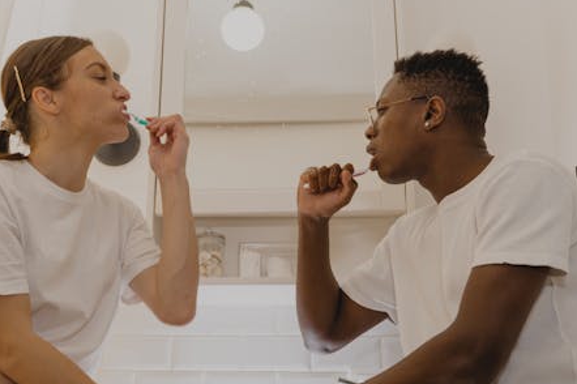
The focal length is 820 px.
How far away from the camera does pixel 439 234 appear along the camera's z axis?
130cm

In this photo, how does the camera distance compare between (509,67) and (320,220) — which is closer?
(320,220)

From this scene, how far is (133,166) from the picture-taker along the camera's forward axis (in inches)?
76.3

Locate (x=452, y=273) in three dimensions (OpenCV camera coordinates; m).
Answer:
(0.24, 0.12, 1.19)

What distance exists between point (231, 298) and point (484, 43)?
88cm

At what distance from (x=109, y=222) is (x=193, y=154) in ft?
1.80

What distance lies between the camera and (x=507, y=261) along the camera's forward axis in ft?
3.48

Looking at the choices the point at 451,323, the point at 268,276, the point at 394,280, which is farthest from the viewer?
the point at 268,276

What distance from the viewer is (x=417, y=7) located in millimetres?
2065

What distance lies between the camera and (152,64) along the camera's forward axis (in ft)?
6.53

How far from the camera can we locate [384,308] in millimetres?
1481

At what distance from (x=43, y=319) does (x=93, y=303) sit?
8 cm

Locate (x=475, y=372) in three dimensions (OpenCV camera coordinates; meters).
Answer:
(0.24, 0.23, 1.05)

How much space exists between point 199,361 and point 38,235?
663 mm

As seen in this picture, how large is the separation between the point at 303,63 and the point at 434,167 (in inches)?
24.3

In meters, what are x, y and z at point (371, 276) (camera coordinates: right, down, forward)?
(0.15, 0.15, 1.45)

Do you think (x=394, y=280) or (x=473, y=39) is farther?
(x=473, y=39)

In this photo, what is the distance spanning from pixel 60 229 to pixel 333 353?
68 centimetres

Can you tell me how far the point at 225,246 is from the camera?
5.90 ft

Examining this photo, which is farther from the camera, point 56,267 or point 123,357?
point 123,357

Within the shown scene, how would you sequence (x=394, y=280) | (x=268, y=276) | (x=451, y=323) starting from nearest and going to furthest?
1. (x=451, y=323)
2. (x=394, y=280)
3. (x=268, y=276)

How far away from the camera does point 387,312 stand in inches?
59.1

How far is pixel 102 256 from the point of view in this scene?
1.26 meters
